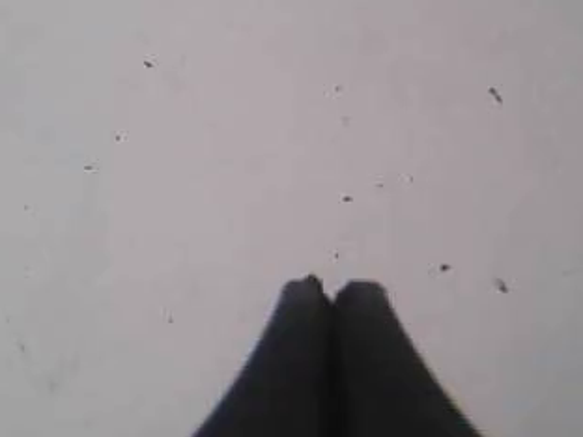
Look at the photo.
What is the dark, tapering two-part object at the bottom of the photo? It is the pair of fingers of the gripper.
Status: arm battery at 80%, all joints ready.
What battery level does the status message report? The arm battery is reported at 80%.
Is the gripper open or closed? Closed, or very nearly closed
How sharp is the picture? The picture is rather soft and blurry, with little fine detail.
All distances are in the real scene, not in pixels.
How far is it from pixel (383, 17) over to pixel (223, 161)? ~0.090 metres.
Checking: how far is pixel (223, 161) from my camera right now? ~0.314 metres.
